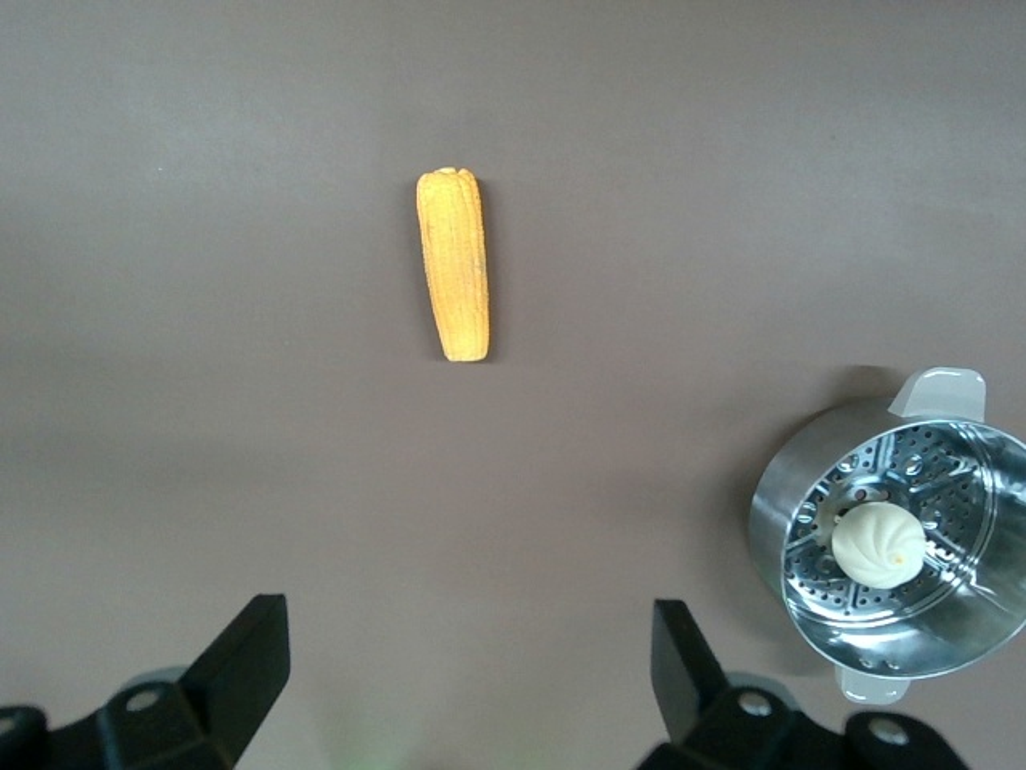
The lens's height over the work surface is 542 mm.
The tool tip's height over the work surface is 397 mm.
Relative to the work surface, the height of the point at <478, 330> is 33 mm.
